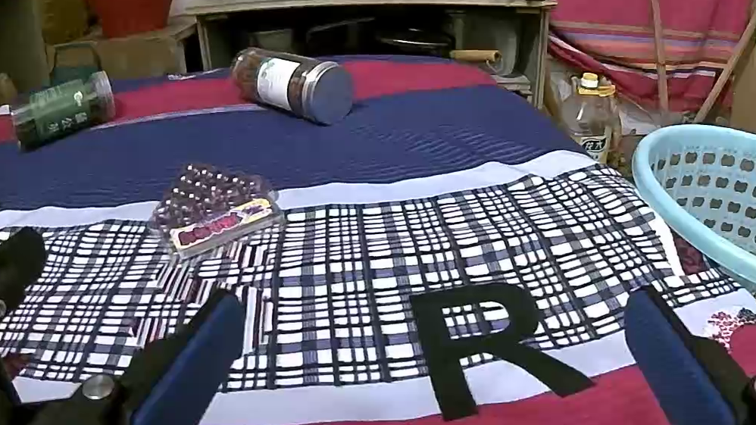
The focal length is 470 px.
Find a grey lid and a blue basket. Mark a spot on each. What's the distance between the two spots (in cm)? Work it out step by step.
Grey lid: pixel (326, 88), depth ≈ 41.9 cm
Blue basket: pixel (742, 197), depth ≈ 40.9 cm
Difference across the image ≈ 43.5 cm
Depth difference = 41.9 - 40.9 = 1.0 cm
Distance = sqrt(difference across the image^2 + depth difference^2) = sqrt(43.5^2 + 1.0^2) = 43.5 cm
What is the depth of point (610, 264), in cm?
24.0
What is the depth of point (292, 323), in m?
0.208
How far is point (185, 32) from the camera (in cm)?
83.0
